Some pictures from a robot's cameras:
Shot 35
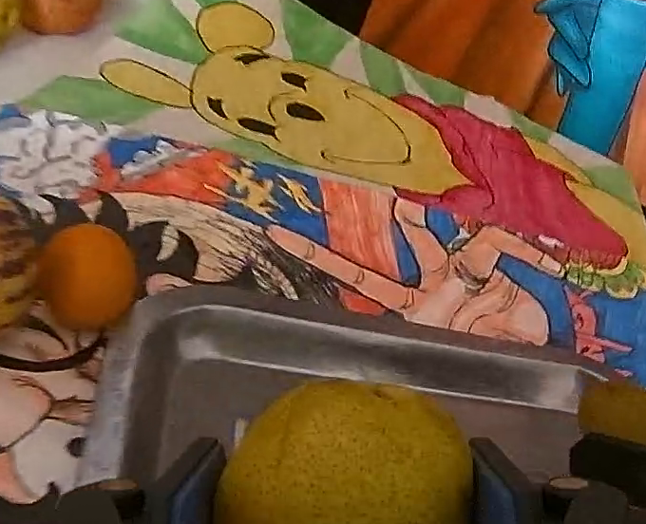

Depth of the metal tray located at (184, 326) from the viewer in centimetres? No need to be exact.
Looks like 22 cm.

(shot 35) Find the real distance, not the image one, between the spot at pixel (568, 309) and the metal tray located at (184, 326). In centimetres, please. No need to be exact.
roughly 16 cm

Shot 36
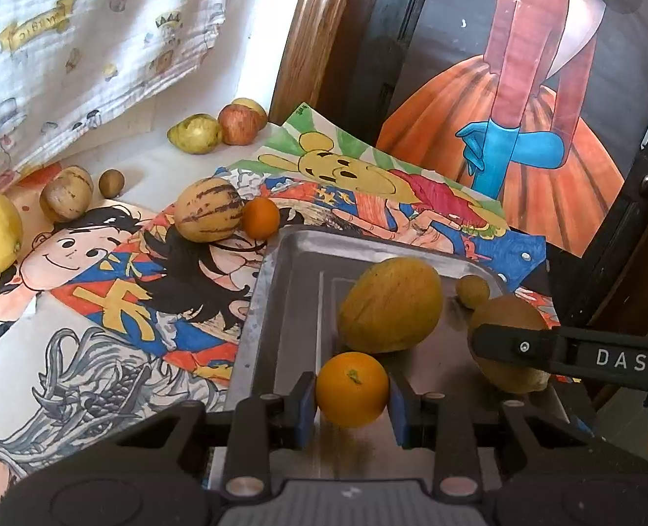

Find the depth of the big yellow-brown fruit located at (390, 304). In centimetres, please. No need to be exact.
19 cm from the camera.

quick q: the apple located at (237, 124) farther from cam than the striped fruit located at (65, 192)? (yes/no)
Yes.

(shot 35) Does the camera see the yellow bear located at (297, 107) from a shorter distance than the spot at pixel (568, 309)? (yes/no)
No.

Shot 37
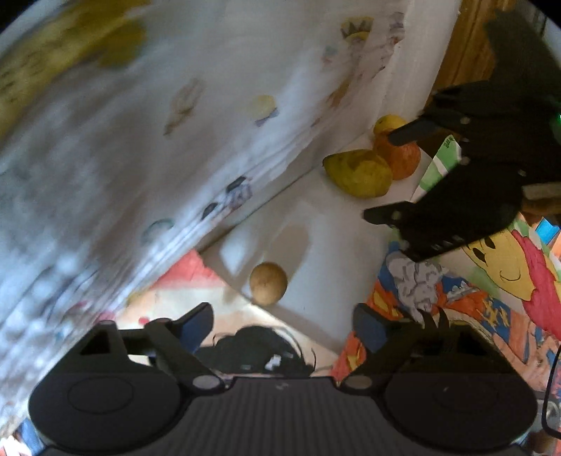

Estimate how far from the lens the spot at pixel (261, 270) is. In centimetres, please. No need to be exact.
It's about 17 cm away.

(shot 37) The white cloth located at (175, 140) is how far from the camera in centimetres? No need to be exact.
It's about 8 cm away.

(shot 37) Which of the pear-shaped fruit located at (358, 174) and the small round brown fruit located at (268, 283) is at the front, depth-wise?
I'd say the small round brown fruit.

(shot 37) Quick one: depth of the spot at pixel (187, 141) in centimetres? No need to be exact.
9 cm.

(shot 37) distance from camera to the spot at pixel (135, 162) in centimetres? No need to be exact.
Depth: 7 cm.

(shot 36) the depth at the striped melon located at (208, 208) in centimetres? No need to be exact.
24 cm from the camera.

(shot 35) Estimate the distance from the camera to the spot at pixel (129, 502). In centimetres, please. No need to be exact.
10 cm from the camera.

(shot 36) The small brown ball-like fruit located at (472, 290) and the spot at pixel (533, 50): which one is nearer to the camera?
The small brown ball-like fruit located at (472, 290), by the look of it.

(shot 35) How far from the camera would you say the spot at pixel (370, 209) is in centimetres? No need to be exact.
It's 30 cm away.

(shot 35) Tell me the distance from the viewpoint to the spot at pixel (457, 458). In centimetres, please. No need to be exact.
Looks like 12 cm.

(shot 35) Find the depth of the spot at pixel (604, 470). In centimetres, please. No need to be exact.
Around 18 cm.

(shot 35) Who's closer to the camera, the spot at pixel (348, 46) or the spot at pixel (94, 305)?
The spot at pixel (94, 305) is the nearer one.

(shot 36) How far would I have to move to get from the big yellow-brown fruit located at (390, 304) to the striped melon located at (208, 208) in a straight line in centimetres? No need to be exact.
14 cm or so.

